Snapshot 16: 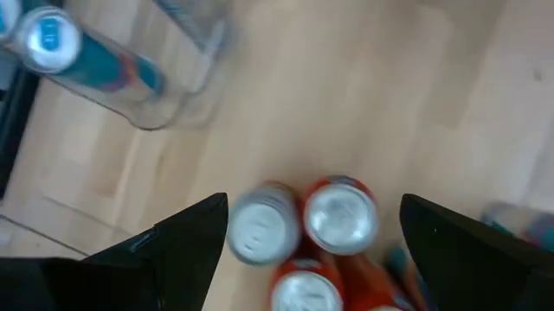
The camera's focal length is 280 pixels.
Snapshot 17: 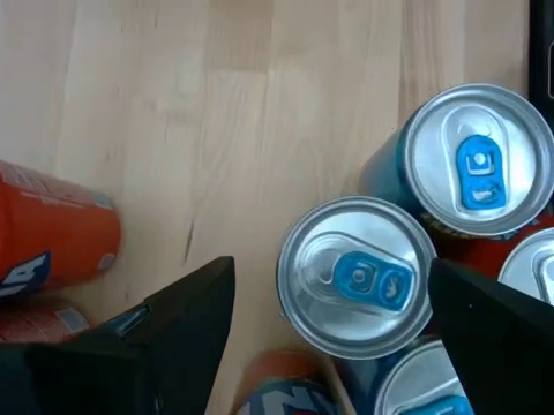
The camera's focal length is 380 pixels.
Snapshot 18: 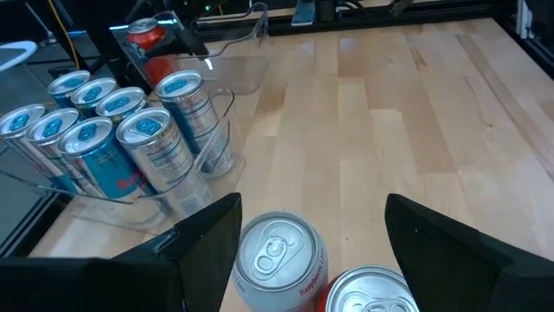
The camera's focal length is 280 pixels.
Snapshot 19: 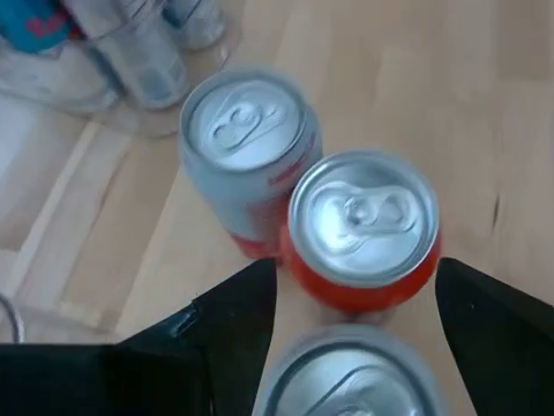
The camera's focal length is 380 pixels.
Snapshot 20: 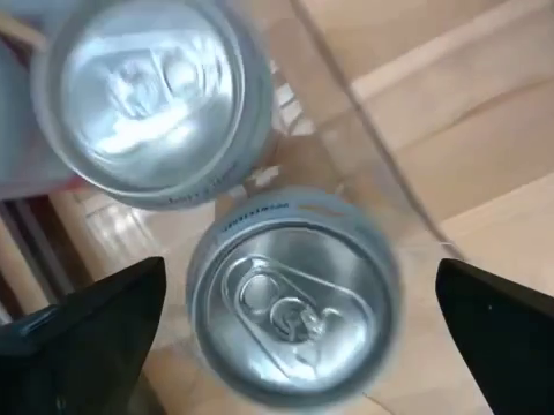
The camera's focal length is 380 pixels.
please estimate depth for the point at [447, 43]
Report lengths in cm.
The depth is 20.4 cm.
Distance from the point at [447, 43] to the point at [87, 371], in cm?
They're about 22.1 cm apart.
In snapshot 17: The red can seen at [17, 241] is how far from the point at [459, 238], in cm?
About 17.7 cm apart.
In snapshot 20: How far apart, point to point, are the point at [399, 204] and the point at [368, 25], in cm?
Close to 10.0 cm.
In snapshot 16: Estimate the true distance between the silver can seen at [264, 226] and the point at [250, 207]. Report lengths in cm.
1.9 cm
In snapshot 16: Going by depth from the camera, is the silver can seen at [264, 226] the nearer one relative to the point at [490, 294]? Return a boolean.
False
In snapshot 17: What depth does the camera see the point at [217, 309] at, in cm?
That's 9.2 cm.
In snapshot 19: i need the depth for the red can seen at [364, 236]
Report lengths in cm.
The red can seen at [364, 236] sits about 12.9 cm away.
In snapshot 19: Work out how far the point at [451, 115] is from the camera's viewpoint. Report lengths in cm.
Close to 28.4 cm.
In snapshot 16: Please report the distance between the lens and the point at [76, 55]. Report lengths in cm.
It's roughly 22.5 cm from the lens.
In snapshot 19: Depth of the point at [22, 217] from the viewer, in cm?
It's 29.7 cm away.
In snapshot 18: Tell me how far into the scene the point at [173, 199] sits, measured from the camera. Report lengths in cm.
Close to 30.1 cm.
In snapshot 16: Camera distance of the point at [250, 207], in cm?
About 22.5 cm from the camera.
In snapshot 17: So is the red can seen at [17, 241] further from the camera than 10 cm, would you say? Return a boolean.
True
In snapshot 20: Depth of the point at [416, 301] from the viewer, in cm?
It's roughly 22.6 cm from the lens.
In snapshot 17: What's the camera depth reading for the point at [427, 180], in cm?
Maybe 12.2 cm.
